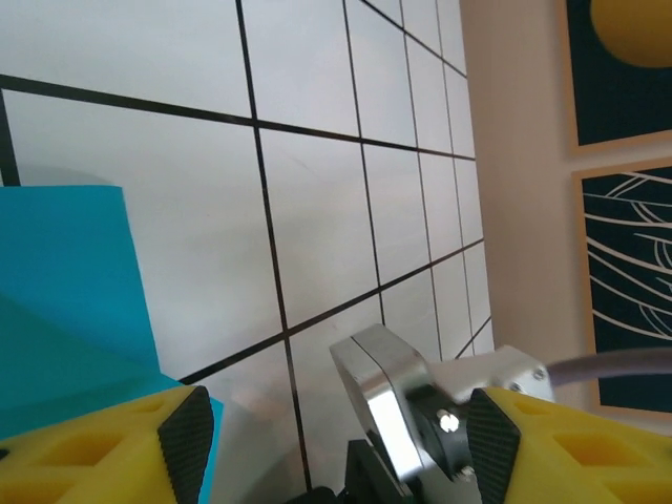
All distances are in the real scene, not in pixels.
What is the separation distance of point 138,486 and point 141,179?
107mm

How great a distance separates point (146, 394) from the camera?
130 mm

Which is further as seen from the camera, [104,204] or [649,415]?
[649,415]

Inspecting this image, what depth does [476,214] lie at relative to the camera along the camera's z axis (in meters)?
0.50

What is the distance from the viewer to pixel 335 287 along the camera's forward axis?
0.782ft

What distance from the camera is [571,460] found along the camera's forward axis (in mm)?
61

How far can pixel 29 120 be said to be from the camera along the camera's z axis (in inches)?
4.53

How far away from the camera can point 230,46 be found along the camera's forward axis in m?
0.18

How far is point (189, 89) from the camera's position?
0.16 m

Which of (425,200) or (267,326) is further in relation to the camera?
(425,200)

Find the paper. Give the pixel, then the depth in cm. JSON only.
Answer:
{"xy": [63, 295], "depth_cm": 11.6}

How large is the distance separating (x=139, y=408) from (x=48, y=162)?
8.2cm

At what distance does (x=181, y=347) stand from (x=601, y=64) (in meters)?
0.56

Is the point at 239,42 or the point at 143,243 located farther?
the point at 239,42

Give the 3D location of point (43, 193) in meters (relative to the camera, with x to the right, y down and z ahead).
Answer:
(-0.079, -0.017, 0.112)

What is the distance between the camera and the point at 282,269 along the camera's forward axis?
201mm

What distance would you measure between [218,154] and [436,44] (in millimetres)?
336

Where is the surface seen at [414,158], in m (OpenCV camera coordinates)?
(0.067, -0.081, 0.348)
